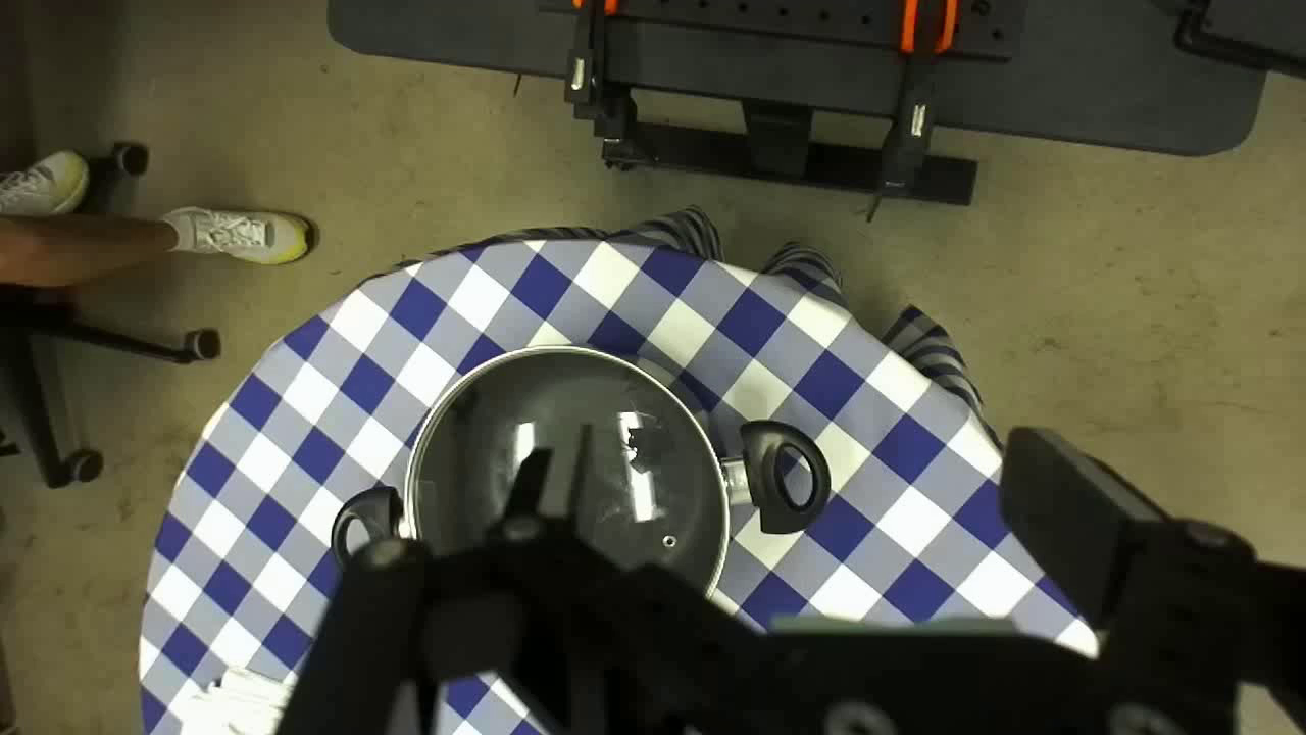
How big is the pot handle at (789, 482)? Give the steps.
True span ≈ 7.8 cm
Endpoints: (777, 422), (799, 531)
Span in the image = √((799 − 777)² + (531 − 422)²) = 111 px
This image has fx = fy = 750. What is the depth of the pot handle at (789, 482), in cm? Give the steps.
Depth = focal length × true span ÷ span in the image = 750 × 7.8 ÷ 111 = 52.7 cm
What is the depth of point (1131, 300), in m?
1.250
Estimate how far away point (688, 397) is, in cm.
56.4
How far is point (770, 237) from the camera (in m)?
1.343
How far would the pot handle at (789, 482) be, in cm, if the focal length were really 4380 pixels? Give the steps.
Depth = focal length × true span ÷ span in the image = 4380 × 7.8 ÷ 111 = 307.8 cm
